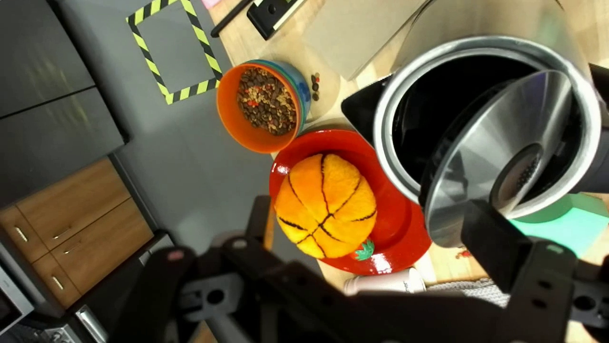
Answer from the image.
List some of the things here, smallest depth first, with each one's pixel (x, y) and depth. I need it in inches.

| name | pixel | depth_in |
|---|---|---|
| silver cooking pot | [456, 51] | 7.4 |
| orange plush pumpkin | [324, 206] | 17.4 |
| orange bowl | [257, 140] | 19.4 |
| red plate | [400, 237] | 20.6 |
| wooden cabinet | [12, 220] | 69.4 |
| wooden cabinet | [47, 268] | 75.5 |
| wooden cabinet | [56, 212] | 77.5 |
| wooden cabinet | [91, 254] | 84.7 |

